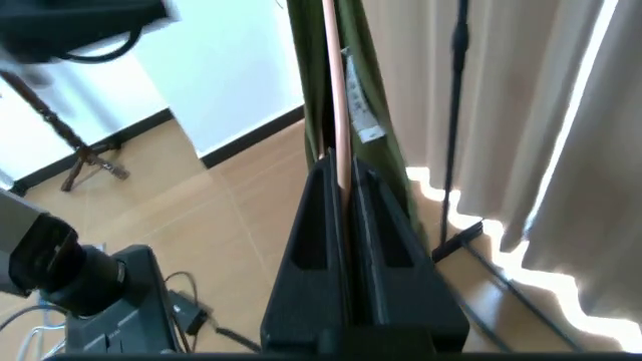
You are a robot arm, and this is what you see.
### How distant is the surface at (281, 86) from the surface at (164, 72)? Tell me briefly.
The real-world distance between the surface at (164, 72) and the surface at (281, 86) is approximately 0.66 metres.

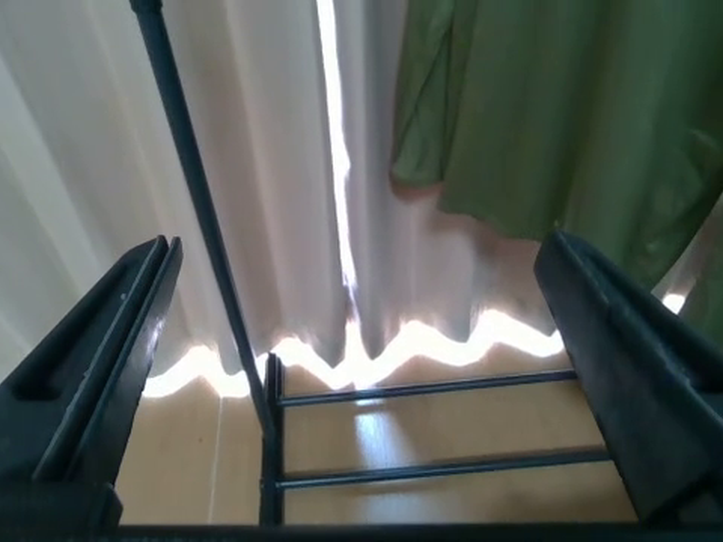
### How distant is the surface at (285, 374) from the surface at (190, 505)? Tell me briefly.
The real-world distance between the surface at (190, 505) and the surface at (285, 374) is approximately 0.30 metres.

